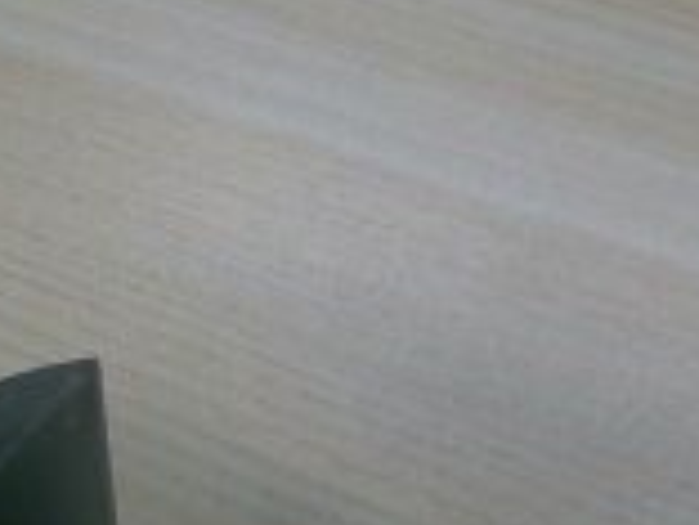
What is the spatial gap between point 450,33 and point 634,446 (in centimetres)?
8.0

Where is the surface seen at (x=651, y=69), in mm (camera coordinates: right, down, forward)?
(49, -31, 155)

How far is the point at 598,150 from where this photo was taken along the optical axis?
0.148 meters

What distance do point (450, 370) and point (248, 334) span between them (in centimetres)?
3.0

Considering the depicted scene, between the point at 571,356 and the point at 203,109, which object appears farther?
the point at 203,109

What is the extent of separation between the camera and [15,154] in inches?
6.71

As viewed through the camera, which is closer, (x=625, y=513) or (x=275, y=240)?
(x=625, y=513)

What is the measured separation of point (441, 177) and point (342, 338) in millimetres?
31

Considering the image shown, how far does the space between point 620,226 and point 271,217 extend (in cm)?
5.3

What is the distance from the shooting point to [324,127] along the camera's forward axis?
0.161m

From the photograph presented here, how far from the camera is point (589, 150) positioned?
0.485ft

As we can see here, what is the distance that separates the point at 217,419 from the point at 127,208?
42mm

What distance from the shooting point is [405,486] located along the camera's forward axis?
0.123 meters

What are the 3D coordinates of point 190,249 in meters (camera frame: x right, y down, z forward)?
(-0.024, -0.002, 0.152)

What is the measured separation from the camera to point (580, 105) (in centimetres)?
15.3

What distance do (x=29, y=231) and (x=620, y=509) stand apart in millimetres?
101

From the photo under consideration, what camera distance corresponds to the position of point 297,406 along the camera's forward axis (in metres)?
0.133

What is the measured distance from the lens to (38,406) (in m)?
0.079

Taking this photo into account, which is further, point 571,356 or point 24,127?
point 24,127

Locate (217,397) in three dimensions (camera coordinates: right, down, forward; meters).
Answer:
(-0.018, 0.019, 0.136)

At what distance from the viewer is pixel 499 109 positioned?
156 mm
